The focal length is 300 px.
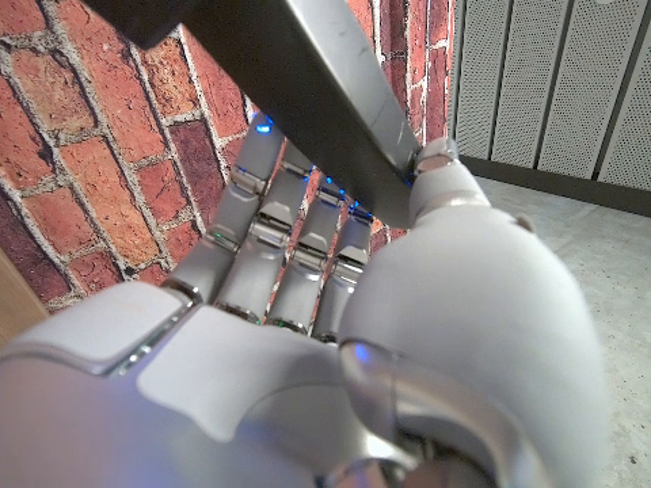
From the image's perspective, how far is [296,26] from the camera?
0.076 m

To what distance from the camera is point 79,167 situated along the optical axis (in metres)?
0.404

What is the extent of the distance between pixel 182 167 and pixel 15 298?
270 mm

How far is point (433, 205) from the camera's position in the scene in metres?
0.088

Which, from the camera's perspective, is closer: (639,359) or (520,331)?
(520,331)

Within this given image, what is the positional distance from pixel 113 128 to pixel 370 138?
0.450 m

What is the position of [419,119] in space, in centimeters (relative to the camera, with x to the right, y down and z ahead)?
(20.7, -25.3, 68.8)

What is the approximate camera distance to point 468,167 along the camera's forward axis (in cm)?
147.6

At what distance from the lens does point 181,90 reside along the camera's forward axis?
436 mm

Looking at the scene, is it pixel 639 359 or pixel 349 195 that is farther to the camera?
pixel 639 359

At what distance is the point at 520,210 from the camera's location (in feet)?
3.786

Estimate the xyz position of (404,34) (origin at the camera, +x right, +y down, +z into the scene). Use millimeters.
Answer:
(149, -366, 592)

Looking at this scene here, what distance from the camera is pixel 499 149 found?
52.60 inches

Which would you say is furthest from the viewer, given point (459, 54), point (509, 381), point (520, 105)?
point (459, 54)

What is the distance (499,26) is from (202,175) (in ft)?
4.207

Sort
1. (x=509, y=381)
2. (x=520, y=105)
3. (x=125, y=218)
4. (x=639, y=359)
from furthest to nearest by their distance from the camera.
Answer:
(x=520, y=105) → (x=639, y=359) → (x=125, y=218) → (x=509, y=381)

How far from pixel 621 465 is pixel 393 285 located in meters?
0.707

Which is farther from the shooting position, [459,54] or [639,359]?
[459,54]

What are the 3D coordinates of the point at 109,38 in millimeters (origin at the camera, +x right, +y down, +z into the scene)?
(-275, -240, 378)

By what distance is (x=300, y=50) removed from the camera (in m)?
0.080

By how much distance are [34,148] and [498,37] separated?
145.9 centimetres

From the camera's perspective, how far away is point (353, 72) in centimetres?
9.0

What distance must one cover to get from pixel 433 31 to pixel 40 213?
743 millimetres
